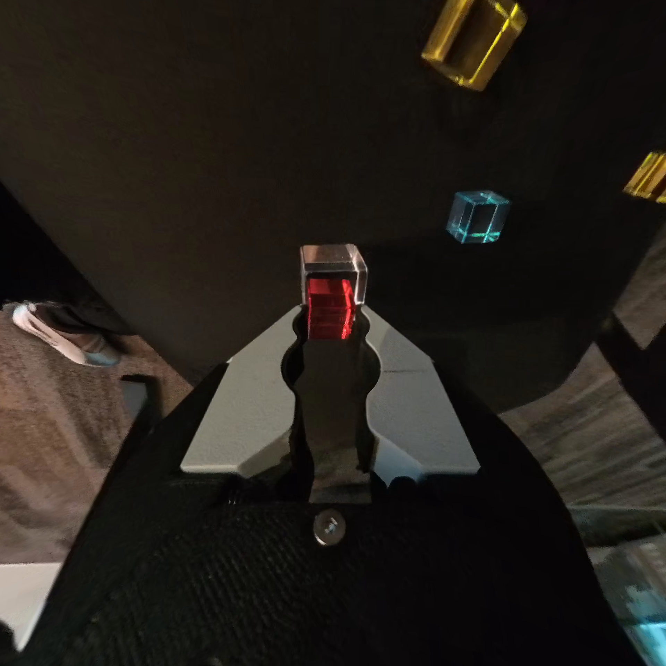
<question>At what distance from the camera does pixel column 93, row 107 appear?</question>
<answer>135 mm</answer>
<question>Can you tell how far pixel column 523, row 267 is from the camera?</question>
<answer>226 mm</answer>
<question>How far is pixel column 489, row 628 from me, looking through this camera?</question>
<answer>39 mm</answer>
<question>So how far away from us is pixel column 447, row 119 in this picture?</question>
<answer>152 mm</answer>
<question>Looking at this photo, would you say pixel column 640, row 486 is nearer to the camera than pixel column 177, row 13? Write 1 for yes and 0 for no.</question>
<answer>0</answer>
